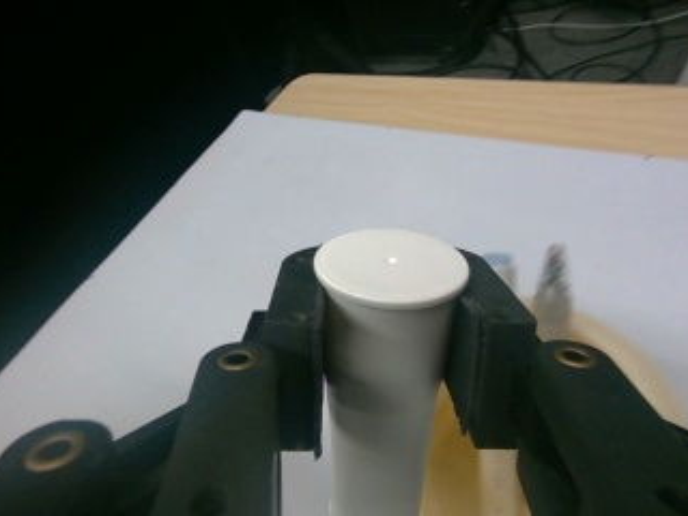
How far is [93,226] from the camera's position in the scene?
0.729 meters

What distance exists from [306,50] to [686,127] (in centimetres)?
122.1

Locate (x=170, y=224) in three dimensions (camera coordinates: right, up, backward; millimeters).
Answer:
(-163, 31, -438)

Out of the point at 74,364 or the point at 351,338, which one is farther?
the point at 74,364

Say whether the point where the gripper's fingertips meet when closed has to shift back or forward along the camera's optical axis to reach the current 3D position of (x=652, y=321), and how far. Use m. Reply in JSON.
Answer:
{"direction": "forward", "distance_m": 0.125}

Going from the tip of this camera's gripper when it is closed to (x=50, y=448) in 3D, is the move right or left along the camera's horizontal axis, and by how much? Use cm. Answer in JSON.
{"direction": "left", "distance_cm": 4.3}

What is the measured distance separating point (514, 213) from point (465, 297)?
0.805 feet

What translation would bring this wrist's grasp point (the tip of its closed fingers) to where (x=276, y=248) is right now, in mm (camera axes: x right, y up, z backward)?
(-61, 14, -258)

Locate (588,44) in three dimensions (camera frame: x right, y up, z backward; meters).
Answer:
(0.700, 0.614, -1.337)

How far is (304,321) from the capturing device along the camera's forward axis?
7.5 centimetres

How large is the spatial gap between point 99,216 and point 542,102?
2.165 ft

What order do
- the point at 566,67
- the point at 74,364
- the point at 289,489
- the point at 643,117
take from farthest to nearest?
the point at 566,67, the point at 74,364, the point at 643,117, the point at 289,489

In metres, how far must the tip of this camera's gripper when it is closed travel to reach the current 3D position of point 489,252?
0.204

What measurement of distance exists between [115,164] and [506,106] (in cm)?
63.8

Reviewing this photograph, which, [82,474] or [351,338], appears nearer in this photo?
[82,474]

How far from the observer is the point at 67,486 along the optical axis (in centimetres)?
5.1

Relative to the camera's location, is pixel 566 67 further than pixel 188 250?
Yes

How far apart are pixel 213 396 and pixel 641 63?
4.916 feet

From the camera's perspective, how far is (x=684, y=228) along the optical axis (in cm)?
26.1

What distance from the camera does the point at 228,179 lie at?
45.1 centimetres

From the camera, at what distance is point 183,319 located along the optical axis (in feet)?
1.174

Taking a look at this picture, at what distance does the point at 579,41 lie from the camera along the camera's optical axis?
4.442 ft

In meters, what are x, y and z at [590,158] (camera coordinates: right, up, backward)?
(0.165, 0.067, -0.313)

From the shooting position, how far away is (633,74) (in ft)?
3.957

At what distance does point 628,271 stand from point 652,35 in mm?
1355

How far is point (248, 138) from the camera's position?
48.3 cm

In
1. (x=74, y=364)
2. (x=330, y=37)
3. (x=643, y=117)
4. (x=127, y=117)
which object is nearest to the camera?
(x=643, y=117)
